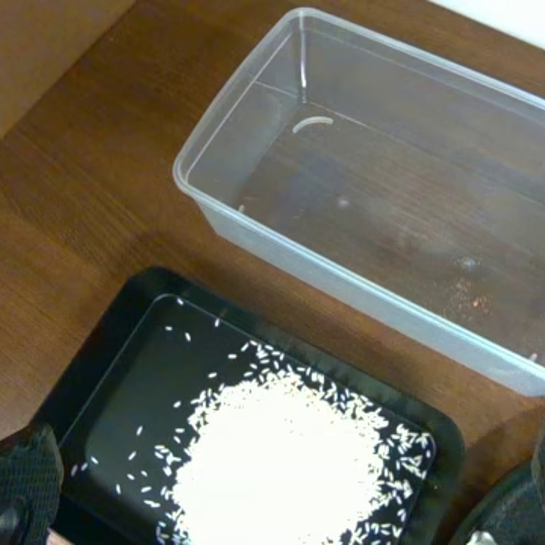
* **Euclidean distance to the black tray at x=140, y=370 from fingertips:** 321 mm.
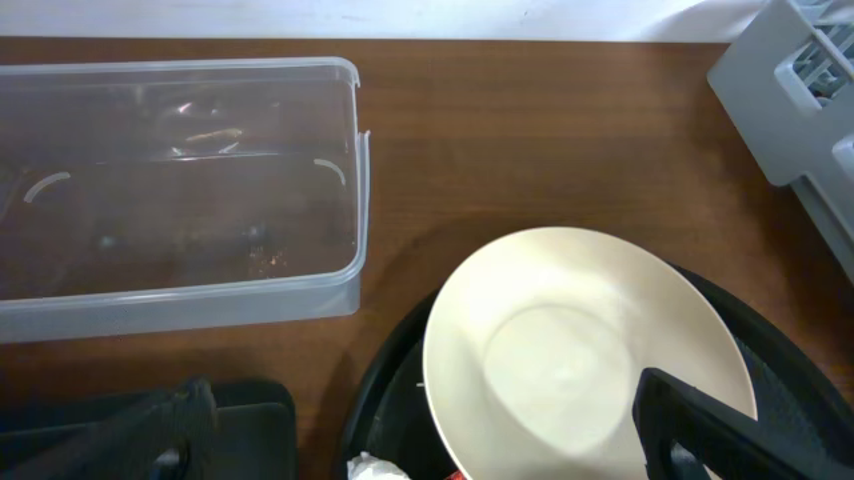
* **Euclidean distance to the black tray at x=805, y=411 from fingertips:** 365 mm.
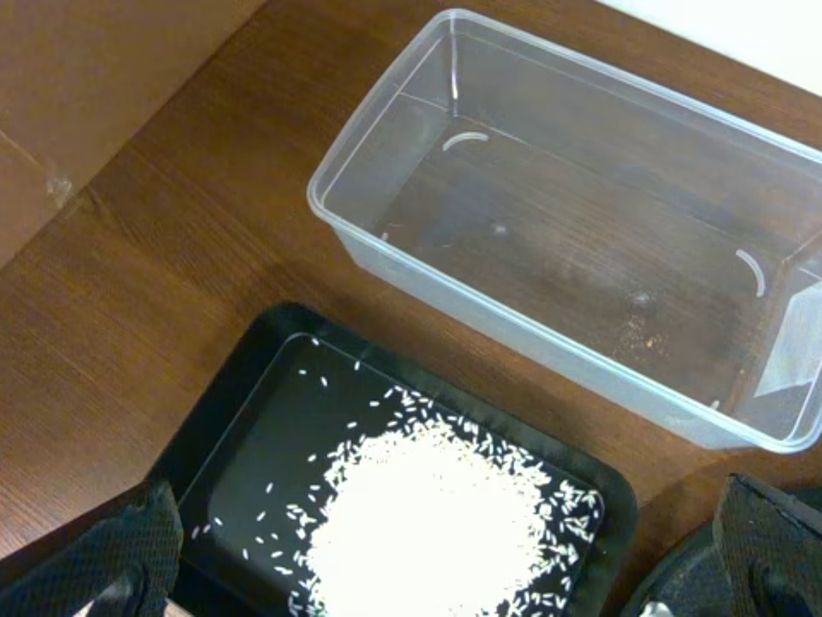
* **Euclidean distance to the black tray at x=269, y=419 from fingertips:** 321 mm.
